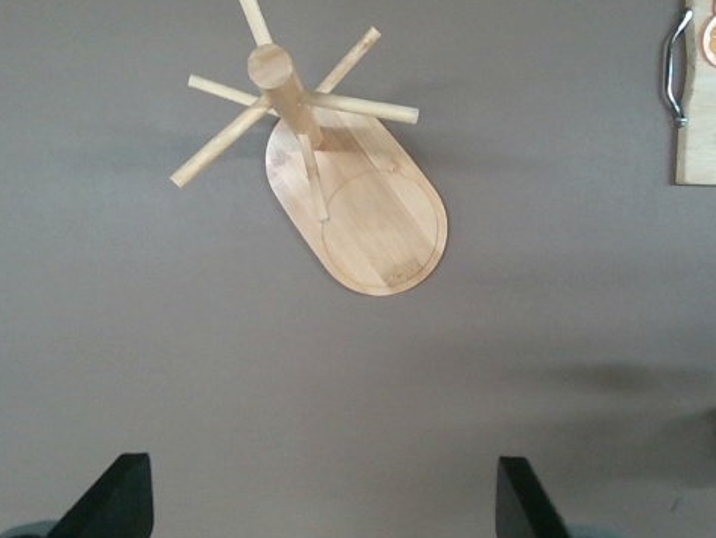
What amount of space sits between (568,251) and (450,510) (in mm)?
309

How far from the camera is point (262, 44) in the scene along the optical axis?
1.162ft

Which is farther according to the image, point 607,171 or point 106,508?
point 607,171

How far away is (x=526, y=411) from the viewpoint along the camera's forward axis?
24.88 inches

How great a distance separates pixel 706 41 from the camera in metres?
0.580

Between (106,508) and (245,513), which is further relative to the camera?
(245,513)

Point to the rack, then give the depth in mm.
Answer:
(357,189), 602 mm

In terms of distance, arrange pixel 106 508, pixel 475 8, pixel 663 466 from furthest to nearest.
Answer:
pixel 663 466
pixel 475 8
pixel 106 508

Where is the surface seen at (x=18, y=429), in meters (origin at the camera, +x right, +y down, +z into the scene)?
(-0.367, 0.174, 0.632)

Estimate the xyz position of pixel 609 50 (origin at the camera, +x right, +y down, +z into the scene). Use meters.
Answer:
(0.260, -0.226, 0.600)

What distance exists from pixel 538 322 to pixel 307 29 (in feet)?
1.278

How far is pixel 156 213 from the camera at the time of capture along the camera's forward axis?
613 millimetres

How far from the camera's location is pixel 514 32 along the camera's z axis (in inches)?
23.55

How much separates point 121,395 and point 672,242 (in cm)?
61.2

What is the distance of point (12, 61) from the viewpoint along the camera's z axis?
0.600 m

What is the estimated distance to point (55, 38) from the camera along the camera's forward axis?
23.54 inches

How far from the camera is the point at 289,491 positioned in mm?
639

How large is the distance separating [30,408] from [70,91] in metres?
0.340
